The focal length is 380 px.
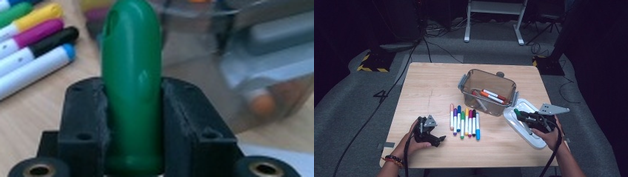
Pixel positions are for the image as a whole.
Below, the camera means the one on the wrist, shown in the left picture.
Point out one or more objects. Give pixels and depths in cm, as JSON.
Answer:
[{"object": "green cap", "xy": [132, 78], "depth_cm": 10.0}]

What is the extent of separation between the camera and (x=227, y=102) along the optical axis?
22.4 cm

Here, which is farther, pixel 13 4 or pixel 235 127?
pixel 13 4

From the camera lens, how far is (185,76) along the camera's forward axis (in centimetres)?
19.1

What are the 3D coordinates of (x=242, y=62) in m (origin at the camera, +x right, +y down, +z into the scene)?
(0.036, -0.011, 0.168)

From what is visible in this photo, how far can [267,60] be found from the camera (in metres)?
0.170

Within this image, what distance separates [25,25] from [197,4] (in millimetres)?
202

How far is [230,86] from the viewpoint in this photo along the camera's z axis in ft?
0.538

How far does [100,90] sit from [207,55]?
0.077 m

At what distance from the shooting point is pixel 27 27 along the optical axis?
0.308 metres

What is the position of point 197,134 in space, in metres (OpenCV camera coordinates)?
(0.008, 0.009, 0.078)

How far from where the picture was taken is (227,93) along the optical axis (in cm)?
21.5

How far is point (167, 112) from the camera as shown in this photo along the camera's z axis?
0.096 metres

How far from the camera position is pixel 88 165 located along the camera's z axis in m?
0.073

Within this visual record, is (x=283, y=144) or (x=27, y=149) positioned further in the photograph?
(x=283, y=144)

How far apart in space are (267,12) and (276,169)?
0.096 metres

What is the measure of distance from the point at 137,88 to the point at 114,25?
23mm

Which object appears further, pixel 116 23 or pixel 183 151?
pixel 116 23
